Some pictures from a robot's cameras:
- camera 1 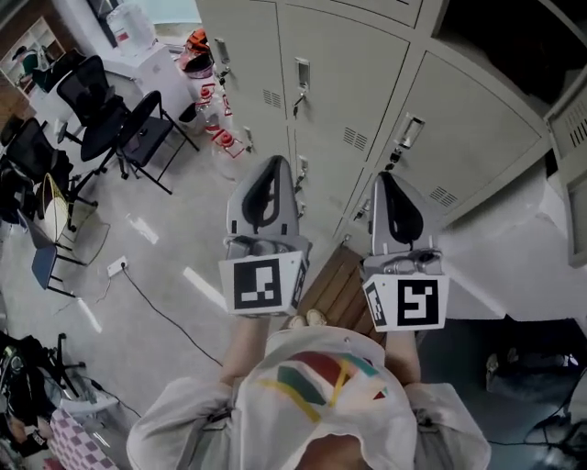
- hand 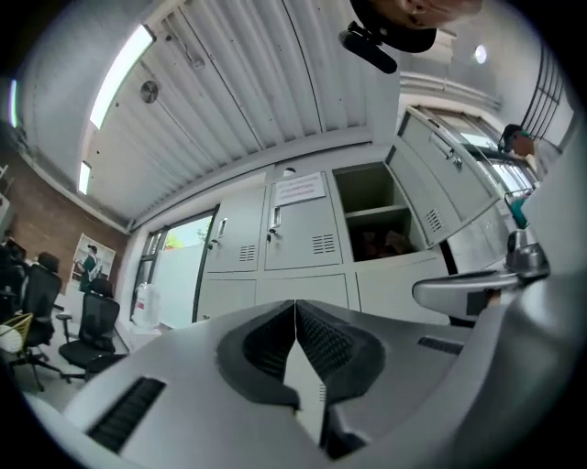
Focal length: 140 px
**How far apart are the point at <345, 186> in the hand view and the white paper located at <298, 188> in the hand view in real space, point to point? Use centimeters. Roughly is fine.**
About 25 centimetres

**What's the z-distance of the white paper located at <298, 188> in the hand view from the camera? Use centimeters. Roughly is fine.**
About 58 centimetres

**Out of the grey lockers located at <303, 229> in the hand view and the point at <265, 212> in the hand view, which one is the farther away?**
The point at <265, 212> in the hand view

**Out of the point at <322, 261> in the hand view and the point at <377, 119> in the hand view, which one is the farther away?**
The point at <377, 119> in the hand view

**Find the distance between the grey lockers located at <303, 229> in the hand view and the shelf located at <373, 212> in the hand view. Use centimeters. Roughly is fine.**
About 28 centimetres

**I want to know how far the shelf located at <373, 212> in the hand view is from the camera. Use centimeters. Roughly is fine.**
About 49 centimetres

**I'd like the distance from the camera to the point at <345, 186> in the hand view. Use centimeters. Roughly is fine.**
About 64 centimetres

